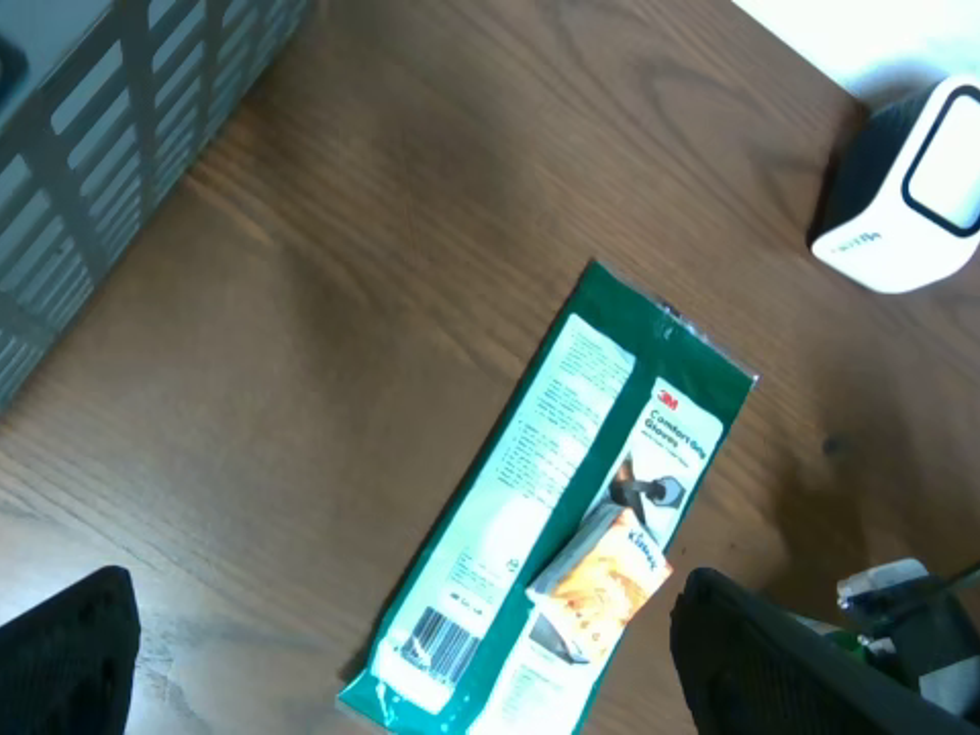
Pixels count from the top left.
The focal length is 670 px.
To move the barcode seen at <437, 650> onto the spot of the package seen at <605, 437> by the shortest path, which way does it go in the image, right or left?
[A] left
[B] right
[B] right
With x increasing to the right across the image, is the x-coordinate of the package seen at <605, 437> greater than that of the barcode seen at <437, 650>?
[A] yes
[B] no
[A] yes
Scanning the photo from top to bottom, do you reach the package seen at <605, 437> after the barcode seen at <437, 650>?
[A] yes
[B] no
[B] no
